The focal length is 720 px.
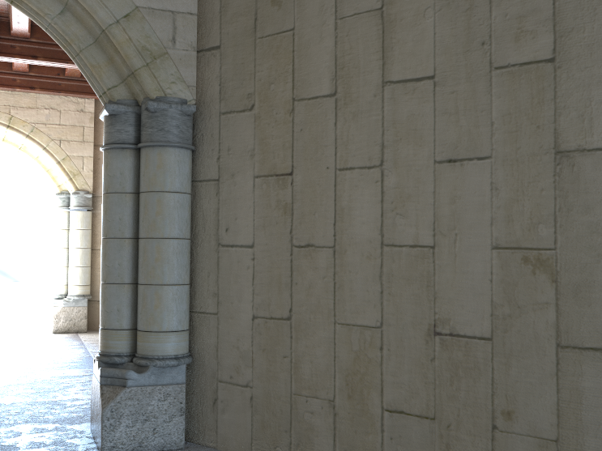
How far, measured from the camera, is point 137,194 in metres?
3.72

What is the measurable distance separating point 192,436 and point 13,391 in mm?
2029

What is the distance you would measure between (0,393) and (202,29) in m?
2.98

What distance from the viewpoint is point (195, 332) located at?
3.74 meters

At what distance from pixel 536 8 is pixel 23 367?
207 inches

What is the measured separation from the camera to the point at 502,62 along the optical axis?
268 centimetres

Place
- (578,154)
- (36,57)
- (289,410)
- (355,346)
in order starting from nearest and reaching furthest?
1. (578,154)
2. (355,346)
3. (289,410)
4. (36,57)

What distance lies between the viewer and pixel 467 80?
2772mm

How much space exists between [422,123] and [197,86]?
4.64 feet

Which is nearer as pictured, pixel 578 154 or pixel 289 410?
pixel 578 154

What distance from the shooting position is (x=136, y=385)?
11.5 ft

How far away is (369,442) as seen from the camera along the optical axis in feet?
9.84

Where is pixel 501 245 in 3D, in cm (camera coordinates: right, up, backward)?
(75, -8, -265)

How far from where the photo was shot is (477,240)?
272 cm

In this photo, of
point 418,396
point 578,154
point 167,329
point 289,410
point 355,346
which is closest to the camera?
point 578,154

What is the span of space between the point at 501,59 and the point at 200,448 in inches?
92.3

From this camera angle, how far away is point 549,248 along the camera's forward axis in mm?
2531

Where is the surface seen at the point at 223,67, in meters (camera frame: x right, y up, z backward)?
(-0.39, 0.80, -3.68)

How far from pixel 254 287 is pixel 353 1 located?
1400 millimetres

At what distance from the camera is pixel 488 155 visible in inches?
106

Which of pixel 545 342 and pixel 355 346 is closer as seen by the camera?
pixel 545 342

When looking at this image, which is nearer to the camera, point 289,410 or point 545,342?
point 545,342

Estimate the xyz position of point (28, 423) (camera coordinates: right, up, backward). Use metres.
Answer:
(-1.55, -1.13, -4.14)
